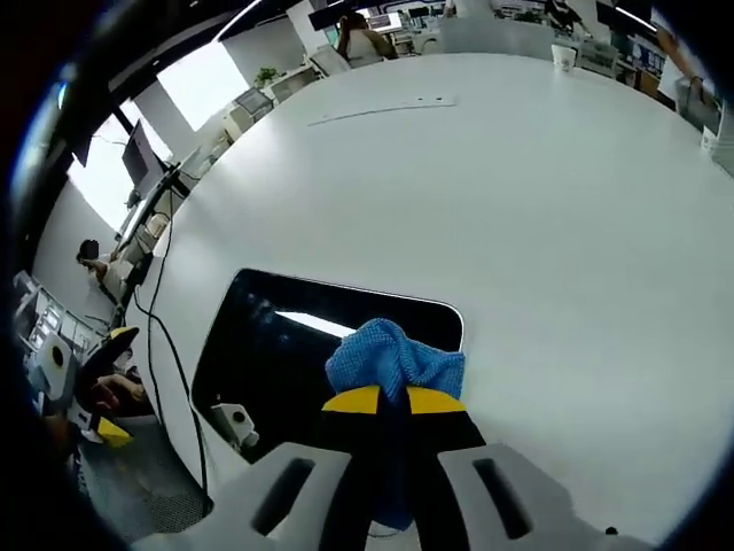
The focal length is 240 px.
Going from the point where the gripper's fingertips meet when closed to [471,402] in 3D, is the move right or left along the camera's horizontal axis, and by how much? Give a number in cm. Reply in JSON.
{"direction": "right", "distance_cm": 3.8}

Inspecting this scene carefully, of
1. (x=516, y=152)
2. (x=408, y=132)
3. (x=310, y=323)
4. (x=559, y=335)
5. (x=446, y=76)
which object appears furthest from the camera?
(x=446, y=76)

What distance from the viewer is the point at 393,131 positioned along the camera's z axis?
28.6 centimetres

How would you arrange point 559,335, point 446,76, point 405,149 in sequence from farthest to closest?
point 446,76, point 405,149, point 559,335

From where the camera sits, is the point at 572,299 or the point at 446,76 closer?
the point at 572,299

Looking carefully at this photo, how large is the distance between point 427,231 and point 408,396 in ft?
0.411

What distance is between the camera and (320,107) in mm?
477

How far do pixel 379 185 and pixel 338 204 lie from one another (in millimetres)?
45

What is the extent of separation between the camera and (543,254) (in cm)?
14.3

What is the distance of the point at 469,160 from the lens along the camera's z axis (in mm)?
211

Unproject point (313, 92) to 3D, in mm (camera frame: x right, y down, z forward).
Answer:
(-245, -668, 646)

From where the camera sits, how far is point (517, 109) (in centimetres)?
24.8

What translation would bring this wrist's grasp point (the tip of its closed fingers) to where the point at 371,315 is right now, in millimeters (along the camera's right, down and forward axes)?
(-18, -32, 27)

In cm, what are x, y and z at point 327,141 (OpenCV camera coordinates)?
(-8.6, -21.7, 33.0)

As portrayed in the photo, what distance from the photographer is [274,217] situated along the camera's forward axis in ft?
0.854

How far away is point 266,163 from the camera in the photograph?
0.372 m

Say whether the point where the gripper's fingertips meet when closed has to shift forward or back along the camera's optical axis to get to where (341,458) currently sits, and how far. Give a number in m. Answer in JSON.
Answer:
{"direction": "back", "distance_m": 0.074}

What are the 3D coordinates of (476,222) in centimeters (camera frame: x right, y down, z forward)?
(7.3, -4.4, 17.2)

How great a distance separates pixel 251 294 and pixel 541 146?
1.123 feet

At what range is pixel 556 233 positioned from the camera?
146mm

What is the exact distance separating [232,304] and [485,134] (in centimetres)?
33.4

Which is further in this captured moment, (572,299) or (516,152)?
(516,152)

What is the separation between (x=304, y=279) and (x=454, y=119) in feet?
0.917

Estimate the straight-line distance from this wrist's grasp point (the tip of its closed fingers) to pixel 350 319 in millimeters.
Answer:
53

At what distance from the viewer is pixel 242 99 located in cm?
196.3

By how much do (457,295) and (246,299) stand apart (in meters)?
0.184
